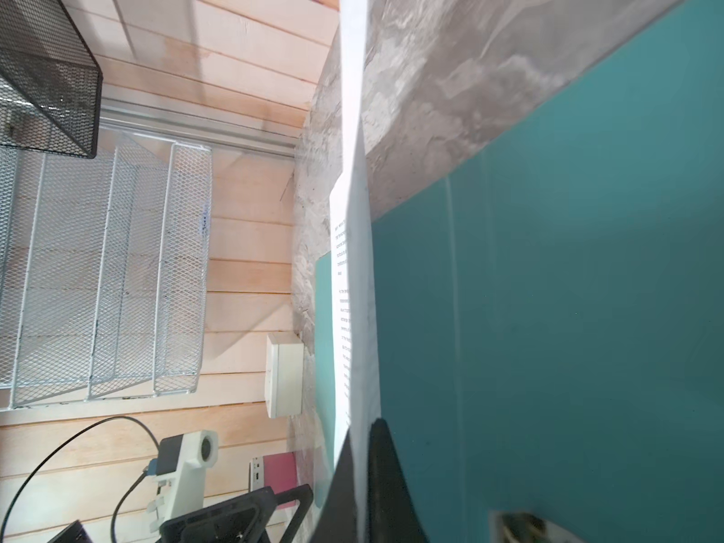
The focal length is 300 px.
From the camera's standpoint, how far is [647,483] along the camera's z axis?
6.2 centimetres

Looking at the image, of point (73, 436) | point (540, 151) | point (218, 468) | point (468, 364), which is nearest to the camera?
point (540, 151)

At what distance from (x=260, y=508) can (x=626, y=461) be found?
9.86 inches

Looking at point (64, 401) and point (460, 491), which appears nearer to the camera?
point (460, 491)

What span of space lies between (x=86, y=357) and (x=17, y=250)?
0.17 m

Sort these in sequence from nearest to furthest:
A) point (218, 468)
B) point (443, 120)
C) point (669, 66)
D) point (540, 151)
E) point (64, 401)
point (669, 66) < point (540, 151) < point (443, 120) < point (64, 401) < point (218, 468)

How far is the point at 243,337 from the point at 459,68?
1.756 feet

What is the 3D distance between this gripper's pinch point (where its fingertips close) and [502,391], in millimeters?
48

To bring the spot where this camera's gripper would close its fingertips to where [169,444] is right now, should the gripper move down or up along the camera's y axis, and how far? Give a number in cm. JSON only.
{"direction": "down", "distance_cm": 11.0}

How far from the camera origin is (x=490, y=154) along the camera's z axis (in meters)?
0.10

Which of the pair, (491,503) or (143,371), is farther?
(143,371)

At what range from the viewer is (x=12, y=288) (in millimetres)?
425

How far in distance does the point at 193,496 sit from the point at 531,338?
345mm

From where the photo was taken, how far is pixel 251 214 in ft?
1.87

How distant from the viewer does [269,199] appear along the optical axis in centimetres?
58.4

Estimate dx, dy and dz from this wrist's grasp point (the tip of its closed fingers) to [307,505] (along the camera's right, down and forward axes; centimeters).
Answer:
(-5.4, 17.4, 21.7)

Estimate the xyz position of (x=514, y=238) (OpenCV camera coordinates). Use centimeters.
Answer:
(4.7, -1.0, 9.5)

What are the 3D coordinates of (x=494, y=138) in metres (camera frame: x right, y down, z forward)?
(0.045, -0.043, 0.104)

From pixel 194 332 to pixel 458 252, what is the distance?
45.9 centimetres

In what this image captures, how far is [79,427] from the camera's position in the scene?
46.5 cm

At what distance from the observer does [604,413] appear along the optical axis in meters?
0.07

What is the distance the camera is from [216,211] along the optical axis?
54.8 cm

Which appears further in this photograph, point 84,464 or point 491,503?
point 84,464

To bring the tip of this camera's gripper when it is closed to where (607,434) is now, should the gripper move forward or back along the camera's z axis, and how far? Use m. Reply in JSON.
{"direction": "back", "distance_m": 0.026}

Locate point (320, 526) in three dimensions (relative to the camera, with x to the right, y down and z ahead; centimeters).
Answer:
(-0.8, 4.7, 6.1)

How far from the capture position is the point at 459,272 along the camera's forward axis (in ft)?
0.39

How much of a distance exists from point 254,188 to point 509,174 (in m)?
0.56
